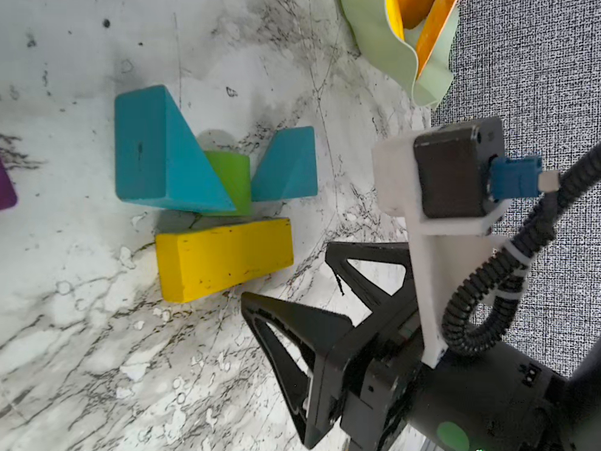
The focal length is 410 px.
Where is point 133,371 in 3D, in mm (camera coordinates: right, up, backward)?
(-69, -59, -179)

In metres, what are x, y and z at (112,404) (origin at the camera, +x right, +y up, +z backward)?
(-0.074, -0.068, -0.170)

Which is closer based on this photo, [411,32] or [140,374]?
[140,374]

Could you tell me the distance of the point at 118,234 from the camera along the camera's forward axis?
0.574 feet

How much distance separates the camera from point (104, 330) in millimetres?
168

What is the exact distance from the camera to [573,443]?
117 mm

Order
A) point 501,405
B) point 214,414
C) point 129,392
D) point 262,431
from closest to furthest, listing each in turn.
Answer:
1. point 501,405
2. point 129,392
3. point 214,414
4. point 262,431

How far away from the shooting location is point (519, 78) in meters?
0.575

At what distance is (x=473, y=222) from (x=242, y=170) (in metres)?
0.121

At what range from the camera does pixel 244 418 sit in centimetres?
23.9

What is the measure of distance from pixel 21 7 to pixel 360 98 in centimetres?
27.4

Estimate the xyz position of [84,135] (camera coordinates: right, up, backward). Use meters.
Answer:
(-0.078, 0.030, -0.165)

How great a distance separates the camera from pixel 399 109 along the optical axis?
47.1 centimetres

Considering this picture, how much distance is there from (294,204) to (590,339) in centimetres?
54.1

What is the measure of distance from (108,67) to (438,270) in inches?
5.81

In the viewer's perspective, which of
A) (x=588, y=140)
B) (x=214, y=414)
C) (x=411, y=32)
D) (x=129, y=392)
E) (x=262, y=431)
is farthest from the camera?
(x=588, y=140)

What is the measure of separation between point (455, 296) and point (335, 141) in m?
0.216

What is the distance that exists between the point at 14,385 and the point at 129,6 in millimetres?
139

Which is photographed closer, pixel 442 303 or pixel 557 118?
pixel 442 303

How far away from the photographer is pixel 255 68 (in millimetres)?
250

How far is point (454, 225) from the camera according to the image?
13.8 centimetres

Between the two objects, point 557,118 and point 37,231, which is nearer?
point 37,231

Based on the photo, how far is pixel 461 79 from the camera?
616 millimetres
